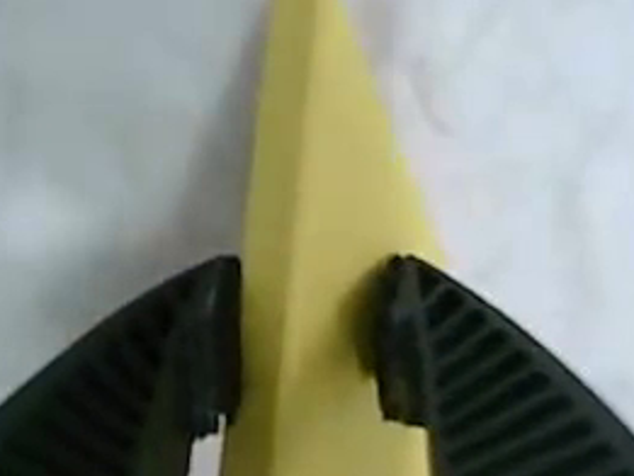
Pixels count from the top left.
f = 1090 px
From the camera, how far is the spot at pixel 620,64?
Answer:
Looks like 10.4 cm.
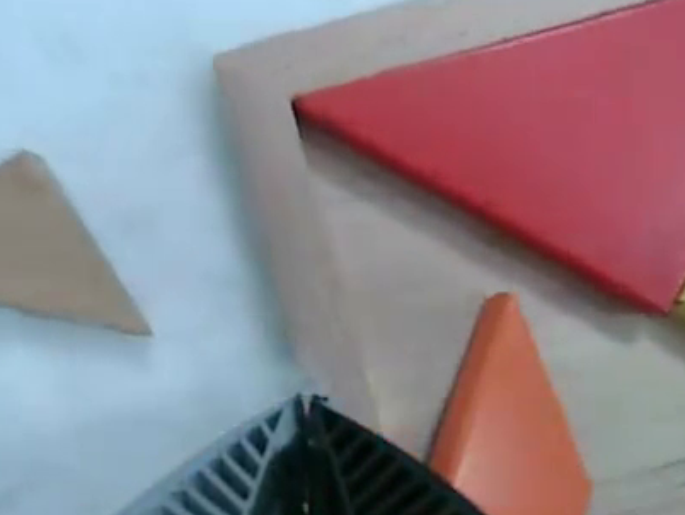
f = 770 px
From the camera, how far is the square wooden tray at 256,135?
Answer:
Looks like 12.7 cm.
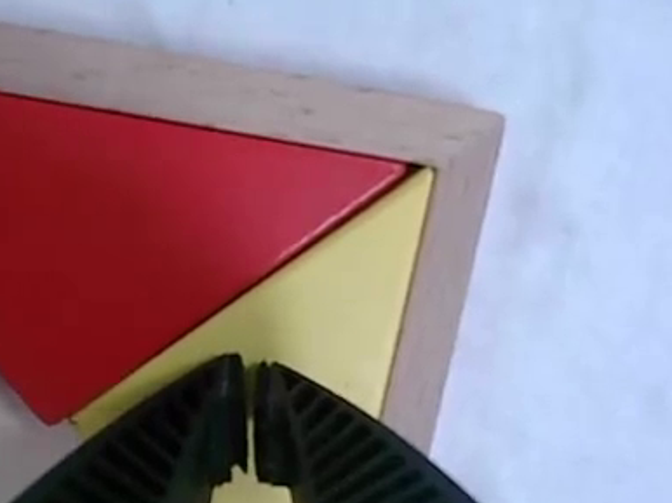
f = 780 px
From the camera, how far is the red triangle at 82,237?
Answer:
Looks like 11.9 cm.
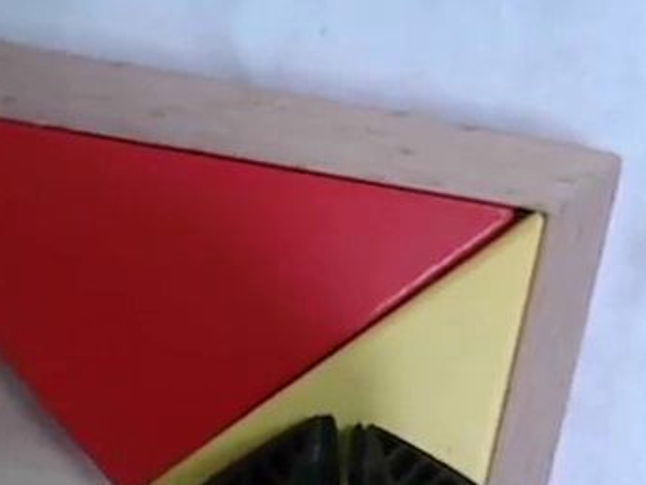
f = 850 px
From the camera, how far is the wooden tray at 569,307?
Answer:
Looks like 12.6 cm.
